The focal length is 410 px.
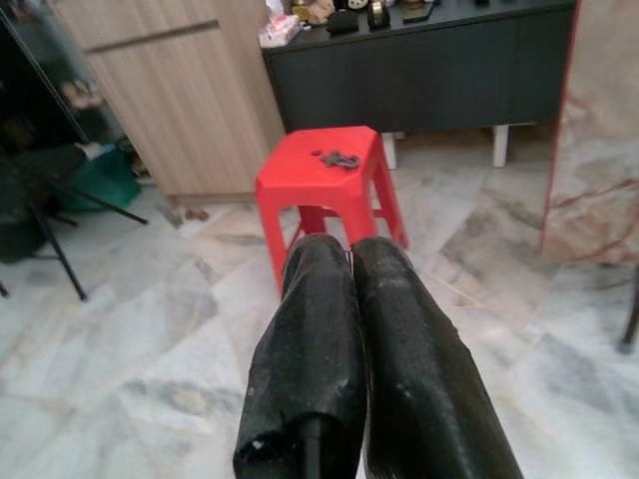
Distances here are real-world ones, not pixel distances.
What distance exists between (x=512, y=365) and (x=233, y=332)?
2.384ft

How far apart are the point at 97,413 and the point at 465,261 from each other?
1.081 metres

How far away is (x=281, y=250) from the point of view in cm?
102.2

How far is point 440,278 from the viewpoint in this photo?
1127mm

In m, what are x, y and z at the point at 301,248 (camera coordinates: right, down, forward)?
(-0.004, 0.003, 0.088)

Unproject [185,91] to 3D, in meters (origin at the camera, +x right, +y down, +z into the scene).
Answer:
(-0.428, -0.466, 1.304)

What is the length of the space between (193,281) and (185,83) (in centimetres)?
64.5

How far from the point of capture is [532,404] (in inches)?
33.12

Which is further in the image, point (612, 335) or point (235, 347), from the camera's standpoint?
point (235, 347)

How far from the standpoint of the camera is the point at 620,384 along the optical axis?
2.731 feet

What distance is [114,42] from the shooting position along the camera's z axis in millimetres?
1253

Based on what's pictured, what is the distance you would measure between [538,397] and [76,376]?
3.983 feet

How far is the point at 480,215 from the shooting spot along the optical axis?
1.279 m

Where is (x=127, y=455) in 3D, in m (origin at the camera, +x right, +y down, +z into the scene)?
(-0.451, 0.523, 0.954)

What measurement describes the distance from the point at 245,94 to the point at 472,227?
81.9 cm

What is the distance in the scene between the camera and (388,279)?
7.3 centimetres

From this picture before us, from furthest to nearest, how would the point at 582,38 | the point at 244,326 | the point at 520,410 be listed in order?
the point at 244,326, the point at 520,410, the point at 582,38

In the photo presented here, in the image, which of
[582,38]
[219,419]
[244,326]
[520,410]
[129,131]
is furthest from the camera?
[129,131]

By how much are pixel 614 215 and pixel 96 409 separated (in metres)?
1.281

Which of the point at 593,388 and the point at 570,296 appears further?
the point at 570,296

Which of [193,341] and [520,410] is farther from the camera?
[193,341]

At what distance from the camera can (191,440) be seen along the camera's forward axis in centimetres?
94.4

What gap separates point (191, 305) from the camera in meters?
1.272
